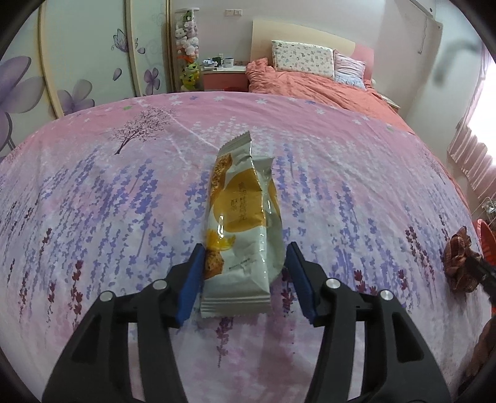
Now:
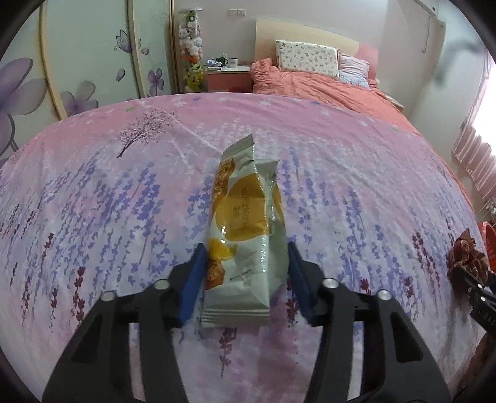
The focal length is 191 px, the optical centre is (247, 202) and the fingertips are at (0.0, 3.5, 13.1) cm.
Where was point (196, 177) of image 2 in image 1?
[193, 173]
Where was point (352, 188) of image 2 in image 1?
[345, 184]
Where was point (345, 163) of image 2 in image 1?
[339, 160]
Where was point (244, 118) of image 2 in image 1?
[240, 117]
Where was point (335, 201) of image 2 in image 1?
[328, 195]
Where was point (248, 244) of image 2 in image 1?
[246, 235]
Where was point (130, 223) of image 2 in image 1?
[128, 217]
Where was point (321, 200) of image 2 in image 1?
[315, 194]
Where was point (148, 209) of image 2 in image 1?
[145, 203]
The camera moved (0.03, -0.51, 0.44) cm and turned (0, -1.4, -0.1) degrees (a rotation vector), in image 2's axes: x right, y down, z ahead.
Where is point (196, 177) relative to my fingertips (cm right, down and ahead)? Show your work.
In image 1: (193, 173)
Lens distortion: small
With the camera's turn undone = (193, 173) rotated by (0, 1.4, 0.1) degrees = (198, 173)
Disparity in y = 173 - 177 = -4 px, too small to triangulate
Depth by eye ≈ 17.3 cm
Right of the camera ≈ -4.8 cm
Down from the camera ≈ -2.3 cm
Offset = (right, down, depth) - fingertips = (-4.8, -2.3, 17.3) - (0.0, 3.5, 13.1) = (-4.8, -5.8, 4.2) cm
Between the fingers? no
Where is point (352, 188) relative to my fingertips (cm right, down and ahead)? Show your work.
In image 1: (345, 184)
Lens distortion: too large to triangulate
Depth by eye ≈ 17.6 cm
Right of the camera ≈ 10.8 cm
Down from the camera ≈ -1.4 cm
Offset = (right, down, depth) - fingertips = (10.8, -1.4, 17.6) - (0.0, 3.5, 13.1) = (10.8, -4.9, 4.5) cm
Between the fingers? no
